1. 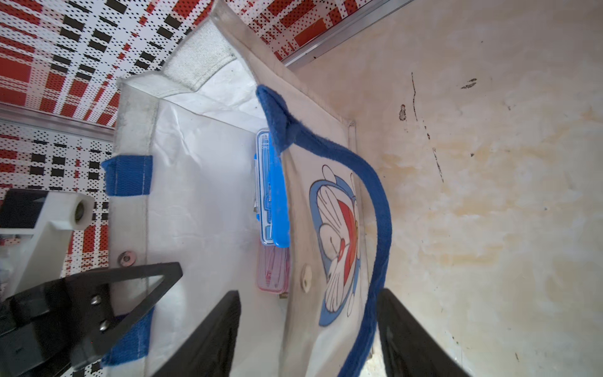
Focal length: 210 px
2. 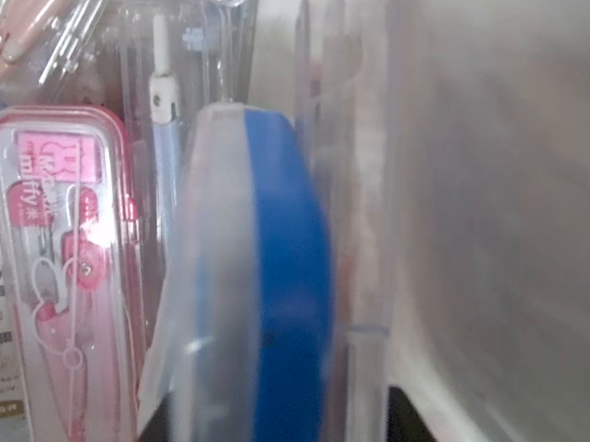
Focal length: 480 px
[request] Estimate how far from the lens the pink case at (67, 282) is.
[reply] The distance between the lens and the pink case at (67, 282) is 175 mm.
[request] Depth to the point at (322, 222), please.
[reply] The distance between the camera and the point at (322, 222) comes out to 84 mm.
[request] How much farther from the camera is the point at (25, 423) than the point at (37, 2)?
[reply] From the viewpoint, the point at (25, 423) is farther than the point at (37, 2) by approximately 60 mm.
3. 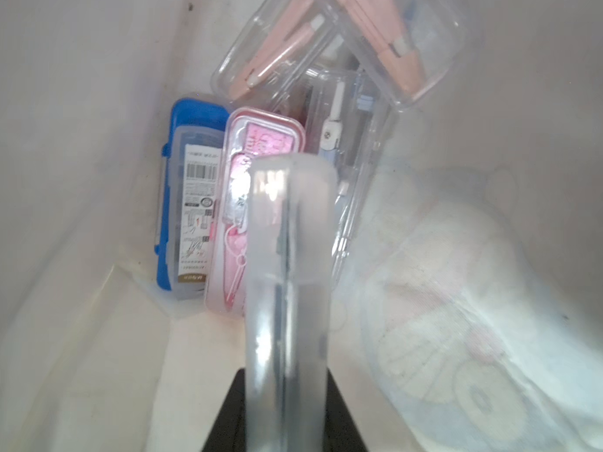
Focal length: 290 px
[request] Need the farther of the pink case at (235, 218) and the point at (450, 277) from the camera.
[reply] Out of the pink case at (235, 218) and the point at (450, 277), the one further from the camera is the pink case at (235, 218).
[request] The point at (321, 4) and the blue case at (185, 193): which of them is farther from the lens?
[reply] Comparing the point at (321, 4) with the blue case at (185, 193), the object at greater depth is the blue case at (185, 193).
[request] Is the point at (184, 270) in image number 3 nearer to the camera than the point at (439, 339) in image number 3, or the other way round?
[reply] Weighing the point at (439, 339) in image number 3 against the point at (184, 270) in image number 3 for camera distance, the nearer is the point at (439, 339) in image number 3.
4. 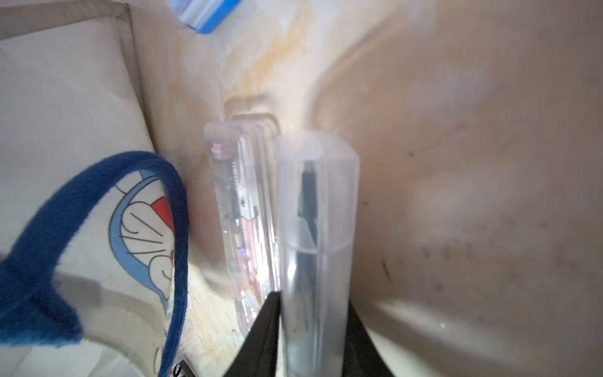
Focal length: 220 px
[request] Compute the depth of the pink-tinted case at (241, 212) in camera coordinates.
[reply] Relative to the camera, the pink-tinted case at (241, 212) sits at a depth of 121 mm.
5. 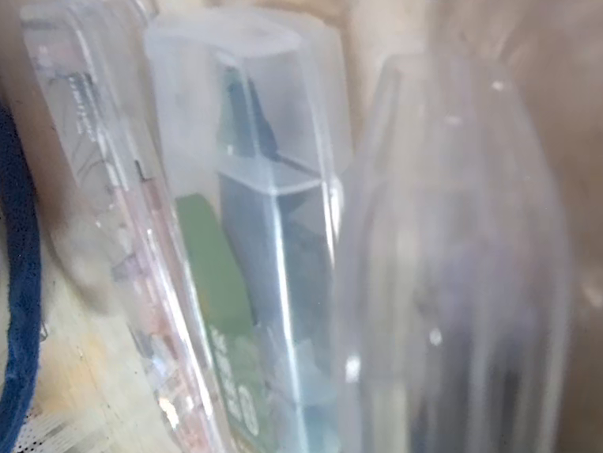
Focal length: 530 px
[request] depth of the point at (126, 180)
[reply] From the viewpoint of this photo, the point at (126, 180) is 140 mm away.
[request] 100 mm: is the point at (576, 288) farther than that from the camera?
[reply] No.
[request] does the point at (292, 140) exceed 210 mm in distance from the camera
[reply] No.
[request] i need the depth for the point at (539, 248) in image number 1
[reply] The point at (539, 248) in image number 1 sits 208 mm from the camera.
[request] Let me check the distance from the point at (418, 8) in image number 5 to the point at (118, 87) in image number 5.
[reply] Measured point to point, the point at (418, 8) in image number 5 and the point at (118, 87) in image number 5 are 80 mm apart.
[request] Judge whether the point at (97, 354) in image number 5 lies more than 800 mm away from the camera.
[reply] No.
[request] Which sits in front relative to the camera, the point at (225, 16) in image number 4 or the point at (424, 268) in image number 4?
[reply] Of the point at (225, 16) in image number 4 and the point at (424, 268) in image number 4, the shallower in depth is the point at (424, 268) in image number 4.
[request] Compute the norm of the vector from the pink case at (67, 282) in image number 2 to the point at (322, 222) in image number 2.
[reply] The estimated distance from the point at (322, 222) in image number 2 to the pink case at (67, 282) in image number 2 is 128 mm.
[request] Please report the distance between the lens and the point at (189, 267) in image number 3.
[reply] The camera is separated from the point at (189, 267) in image number 3 by 217 mm.
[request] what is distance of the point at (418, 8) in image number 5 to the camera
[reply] The distance from the camera to the point at (418, 8) in image number 5 is 69 mm.
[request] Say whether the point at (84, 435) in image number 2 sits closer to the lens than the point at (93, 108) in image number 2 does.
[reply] No.
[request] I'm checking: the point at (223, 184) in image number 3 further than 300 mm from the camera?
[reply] No.
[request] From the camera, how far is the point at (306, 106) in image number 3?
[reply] The range from the camera to the point at (306, 106) in image number 3 is 182 mm.
